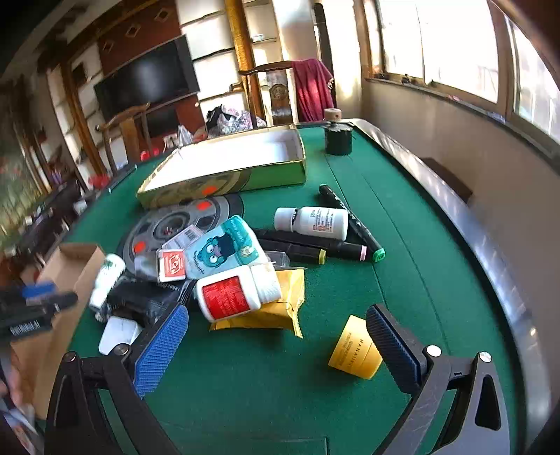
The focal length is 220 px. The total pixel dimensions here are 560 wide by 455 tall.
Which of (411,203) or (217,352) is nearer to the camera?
(217,352)

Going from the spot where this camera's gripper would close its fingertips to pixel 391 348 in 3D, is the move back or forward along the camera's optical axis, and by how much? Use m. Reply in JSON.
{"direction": "back", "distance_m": 0.055}

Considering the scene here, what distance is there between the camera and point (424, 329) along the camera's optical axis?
0.141 m

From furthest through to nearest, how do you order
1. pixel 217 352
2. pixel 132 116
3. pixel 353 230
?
pixel 132 116
pixel 353 230
pixel 217 352

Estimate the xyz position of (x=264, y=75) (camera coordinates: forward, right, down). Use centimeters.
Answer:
(156.9, -11.4, -155.6)

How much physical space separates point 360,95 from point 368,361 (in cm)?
199.0

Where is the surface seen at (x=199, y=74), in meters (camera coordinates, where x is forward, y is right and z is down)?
(1.538, -0.760, -1.646)

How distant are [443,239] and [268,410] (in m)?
0.256

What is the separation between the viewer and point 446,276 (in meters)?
0.169

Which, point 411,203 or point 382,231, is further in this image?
point 411,203

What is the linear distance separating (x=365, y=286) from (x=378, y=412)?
11.4cm

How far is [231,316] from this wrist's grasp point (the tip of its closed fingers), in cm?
3.5

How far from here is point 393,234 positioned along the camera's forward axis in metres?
0.223

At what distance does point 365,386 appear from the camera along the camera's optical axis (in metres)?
0.122

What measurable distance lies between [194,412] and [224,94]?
7.569 feet

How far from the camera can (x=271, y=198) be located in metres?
0.308

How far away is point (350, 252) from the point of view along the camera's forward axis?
0.202 m

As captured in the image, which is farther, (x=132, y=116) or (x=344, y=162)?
(x=132, y=116)

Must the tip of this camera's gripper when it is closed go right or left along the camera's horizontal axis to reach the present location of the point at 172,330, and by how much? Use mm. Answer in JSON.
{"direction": "left", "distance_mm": 49}

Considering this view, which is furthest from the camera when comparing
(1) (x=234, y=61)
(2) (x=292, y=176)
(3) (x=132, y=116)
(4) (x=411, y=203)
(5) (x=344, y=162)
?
(1) (x=234, y=61)

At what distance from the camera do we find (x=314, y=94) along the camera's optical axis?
918 mm

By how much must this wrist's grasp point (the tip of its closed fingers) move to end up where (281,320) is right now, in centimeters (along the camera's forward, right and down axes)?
(1.9, 0.2, 2.0)

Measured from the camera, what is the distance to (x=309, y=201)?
0.288 m

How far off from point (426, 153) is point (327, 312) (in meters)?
1.330

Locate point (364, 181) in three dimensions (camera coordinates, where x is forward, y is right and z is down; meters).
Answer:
(0.308, 0.137, -0.094)

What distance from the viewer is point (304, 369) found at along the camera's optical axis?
14.2 centimetres

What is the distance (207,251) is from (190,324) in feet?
0.240
